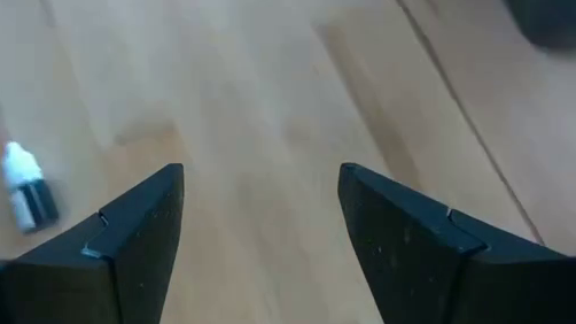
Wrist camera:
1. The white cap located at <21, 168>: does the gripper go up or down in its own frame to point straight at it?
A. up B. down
B
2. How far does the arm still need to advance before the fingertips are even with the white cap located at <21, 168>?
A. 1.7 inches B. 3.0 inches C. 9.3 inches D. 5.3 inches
B
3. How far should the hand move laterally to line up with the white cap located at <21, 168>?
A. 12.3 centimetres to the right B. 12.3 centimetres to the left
B
